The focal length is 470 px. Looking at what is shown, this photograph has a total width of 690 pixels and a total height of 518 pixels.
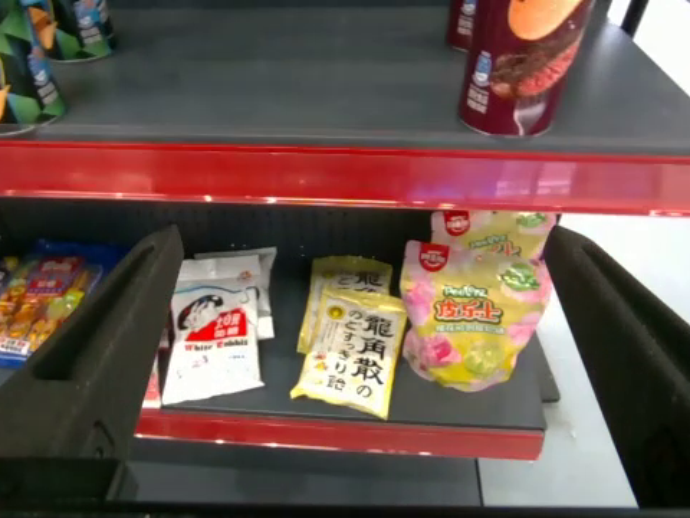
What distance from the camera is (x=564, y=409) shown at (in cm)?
119.0

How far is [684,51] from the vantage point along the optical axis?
242.1cm

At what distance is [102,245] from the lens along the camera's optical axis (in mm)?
807

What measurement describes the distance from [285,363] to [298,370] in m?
0.022

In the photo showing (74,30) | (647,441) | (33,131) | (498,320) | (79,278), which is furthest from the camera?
(79,278)

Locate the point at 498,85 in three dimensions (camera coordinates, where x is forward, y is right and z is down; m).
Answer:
(0.302, 0.096, -0.108)

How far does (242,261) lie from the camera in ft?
2.407

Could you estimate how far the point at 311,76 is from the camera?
39.9 centimetres

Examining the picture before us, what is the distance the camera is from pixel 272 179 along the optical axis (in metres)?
0.325

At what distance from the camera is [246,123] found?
340mm

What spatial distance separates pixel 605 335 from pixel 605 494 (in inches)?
47.44

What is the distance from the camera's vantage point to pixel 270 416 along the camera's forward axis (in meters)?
0.624

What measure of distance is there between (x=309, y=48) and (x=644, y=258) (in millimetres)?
1503

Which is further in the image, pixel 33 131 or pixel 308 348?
pixel 308 348

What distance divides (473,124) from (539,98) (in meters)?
0.043

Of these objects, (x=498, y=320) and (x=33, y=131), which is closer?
(x=33, y=131)

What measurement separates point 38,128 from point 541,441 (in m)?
0.645

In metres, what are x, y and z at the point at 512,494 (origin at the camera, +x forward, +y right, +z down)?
(1.057, 0.369, 0.518)

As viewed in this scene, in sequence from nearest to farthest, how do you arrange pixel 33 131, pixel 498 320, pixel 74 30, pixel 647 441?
pixel 647 441 < pixel 33 131 < pixel 74 30 < pixel 498 320

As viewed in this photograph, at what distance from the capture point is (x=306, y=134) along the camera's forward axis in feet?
1.068

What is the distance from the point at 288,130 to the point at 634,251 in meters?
1.586

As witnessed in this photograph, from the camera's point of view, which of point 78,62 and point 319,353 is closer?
point 78,62

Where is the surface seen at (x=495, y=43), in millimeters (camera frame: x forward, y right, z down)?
(288, 90, -128)
